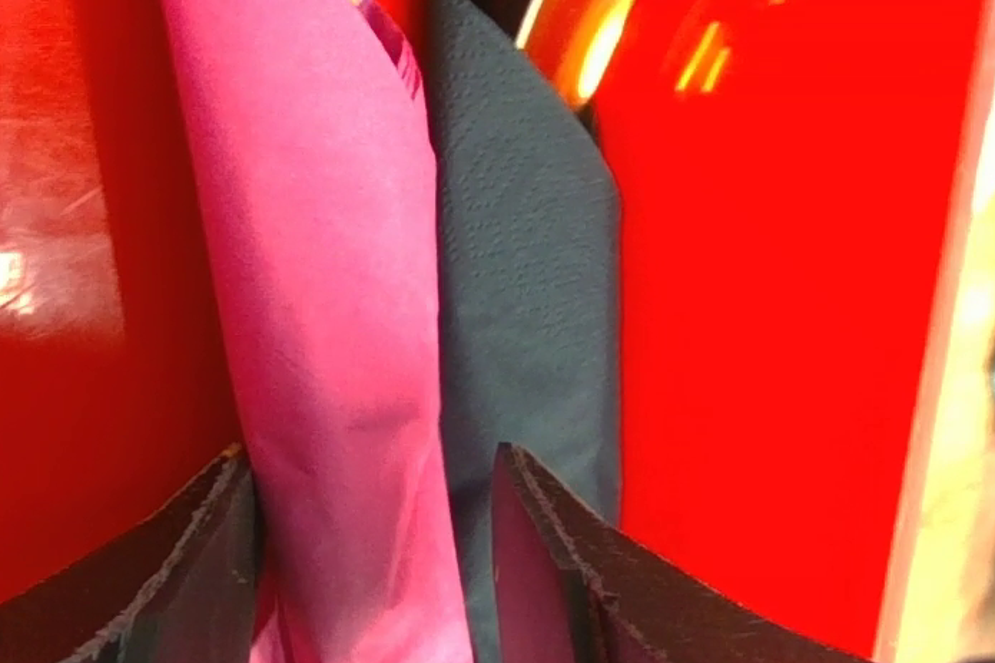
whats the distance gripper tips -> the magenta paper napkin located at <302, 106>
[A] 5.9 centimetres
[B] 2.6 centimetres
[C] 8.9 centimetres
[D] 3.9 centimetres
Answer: [A] 5.9 centimetres
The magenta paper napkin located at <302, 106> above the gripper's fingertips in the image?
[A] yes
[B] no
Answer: [A] yes
